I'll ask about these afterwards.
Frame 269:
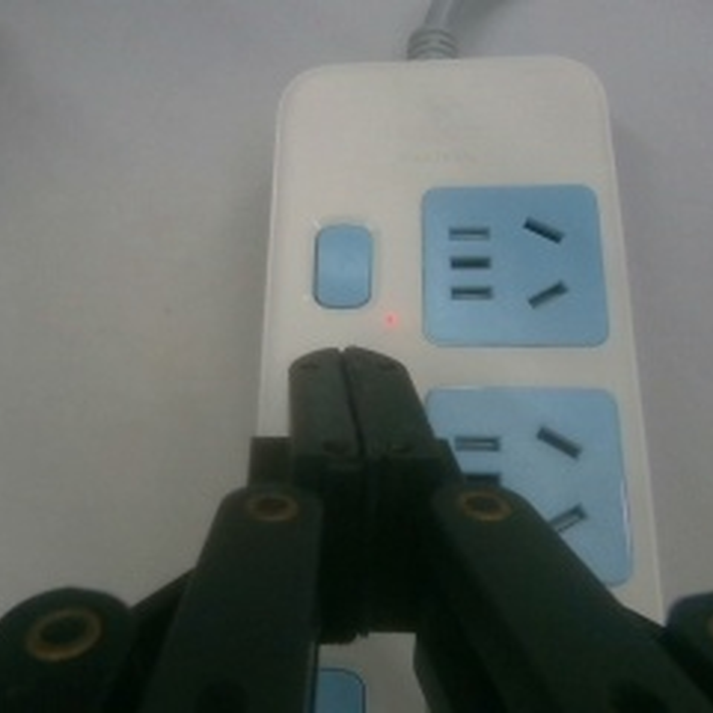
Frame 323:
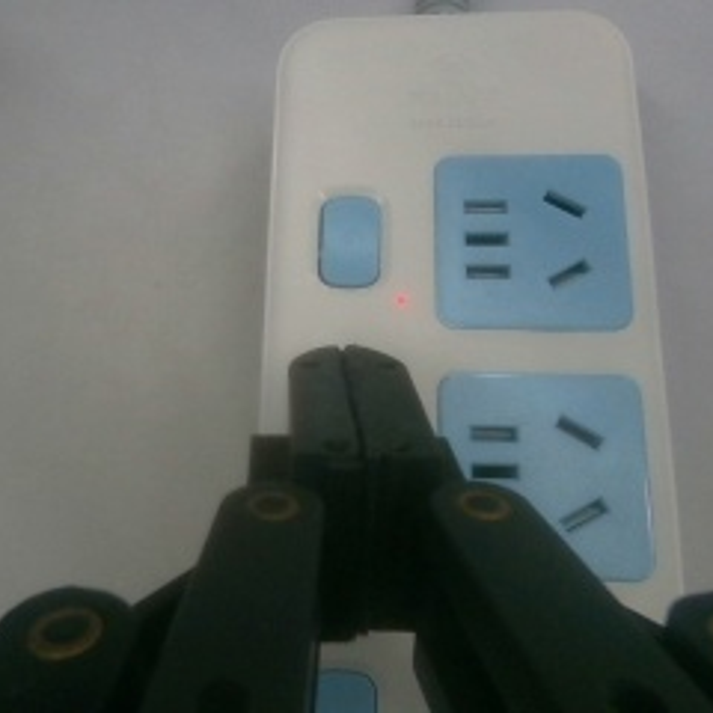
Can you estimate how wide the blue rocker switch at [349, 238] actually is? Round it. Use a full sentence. A grasp on the blue rocker switch at [349, 238] requires a jaw opening of about 1 cm.
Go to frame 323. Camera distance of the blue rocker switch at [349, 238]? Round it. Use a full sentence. The blue rocker switch at [349, 238] is at a depth of 12 cm.
